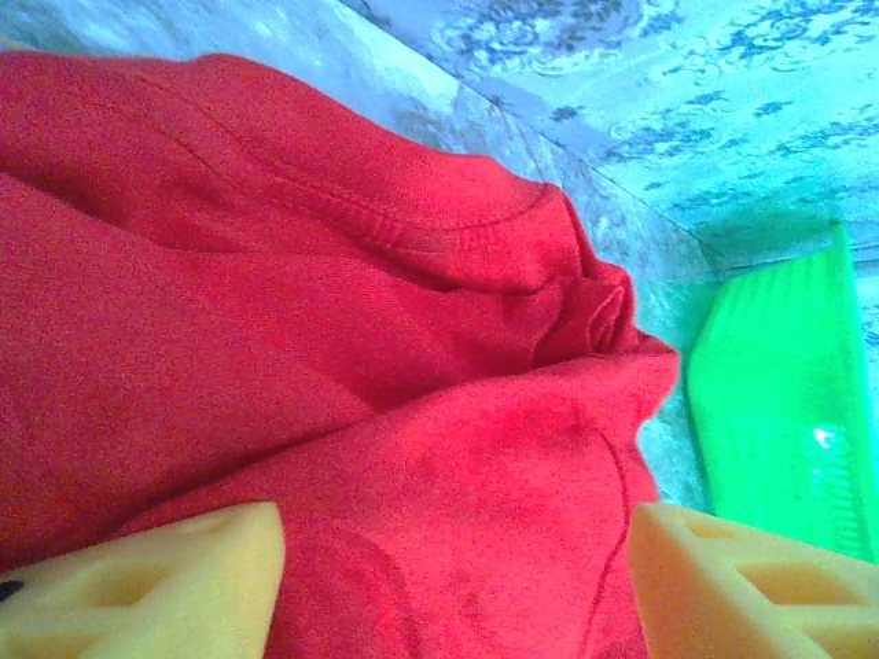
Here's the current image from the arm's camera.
Prompt: In the wrist view, how should the gripper be shifted to sit in line with the red cloth at <269, 298>? No need to be exact.
Response: 3 centimeters left; 3 centimeters up.

Prompt: how far in front of the tool tip is the red cloth at <269, 298>, along the approach
No need to be exact.
Response: Approximately 2 centimeters.

